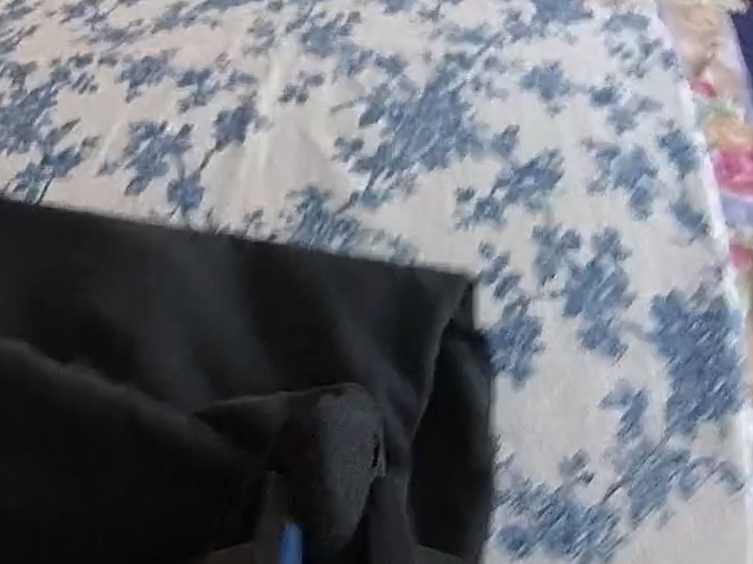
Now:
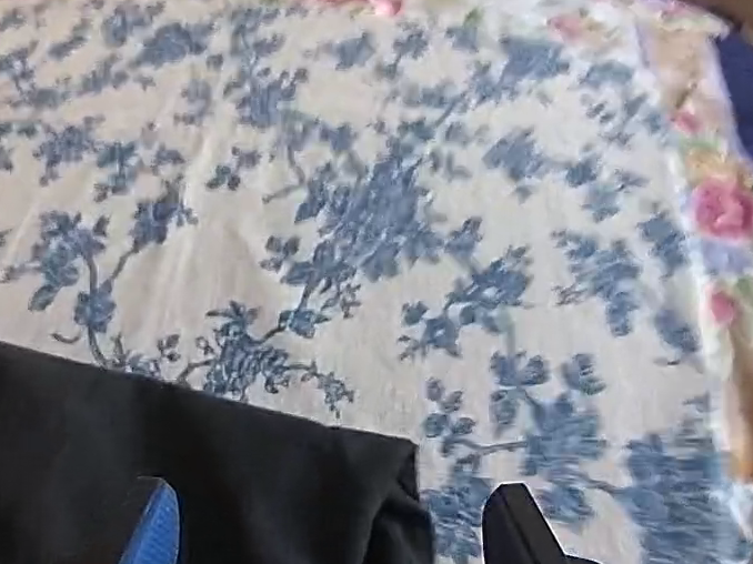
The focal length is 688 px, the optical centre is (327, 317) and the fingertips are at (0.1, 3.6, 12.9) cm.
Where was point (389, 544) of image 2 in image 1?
[456, 359]
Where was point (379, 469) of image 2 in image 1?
[447, 293]
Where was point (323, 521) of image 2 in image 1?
[401, 333]
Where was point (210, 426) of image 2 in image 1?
[300, 267]
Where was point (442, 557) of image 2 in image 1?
[500, 377]
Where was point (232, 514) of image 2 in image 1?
[323, 331]
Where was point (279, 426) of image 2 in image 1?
[360, 266]
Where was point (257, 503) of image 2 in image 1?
[344, 321]
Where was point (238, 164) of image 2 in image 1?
[305, 84]
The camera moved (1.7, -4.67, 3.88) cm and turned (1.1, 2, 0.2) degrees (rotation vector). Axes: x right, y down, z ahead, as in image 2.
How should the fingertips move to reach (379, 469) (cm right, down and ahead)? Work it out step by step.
In image 1: (447, 293)
Lens distortion: small
Without the rotation = (447, 293) rotated by (-1.1, -2, -0.2) degrees = (422, 306)
Parallax in y = 306 - 469 = -163 px
Pixels from centre = 306 - 317 = -11 px
Depth = (focal length · move down - pixels from centre · move ahead) / parallax = (688 · (-4.67) - (-11) · 3.88) / (-163) = (-3212.96 - (-42.68)) / (-163) = -3170.28 / (-163) = 19.4 cm
Right of the camera = (x - centre x) · depth / focal length = (379 - 327) · 19.4 / 688 = 1.5 cm
Down from the camera = (y - centre y) · depth / focal length = (469 - 317) · 19.4 / 688 = 4.3 cm
From the fingertips = (right, down, depth) - fingertips = (1.5, 4.3, 19.4) - (0.1, 3.6, 12.9) = (1.4, 0.7, 6.5) cm
Is that point where the fingertips would close? no
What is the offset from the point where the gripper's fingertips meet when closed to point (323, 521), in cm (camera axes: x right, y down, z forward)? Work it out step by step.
In image 1: (401, 333)
Lens distortion: small
Without the rotation = (401, 333) rotated by (-1.1, -2, -0.2) degrees = (377, 346)
Parallax in y = 346 - 521 = -175 px
Pixels from centre = 346 - 317 = 29 px
Depth = (focal length · move down - pixels from centre · move ahead) / parallax = (688 · (-4.67) - 29 · 3.88) / (-175) = (-3212.96 - 112.52) / (-175) = -3325.48 / (-175) = 19.0 cm
Right of the camera ≈ -0.1 cm
Down from the camera ≈ 5.8 cm
From the fingertips = (right, down, depth) - fingertips = (-0.1, 5.8, 19.0) - (0.1, 3.6, 12.9) = (-0.2, 2.2, 6.1) cm
Is that point where the fingertips would close? no
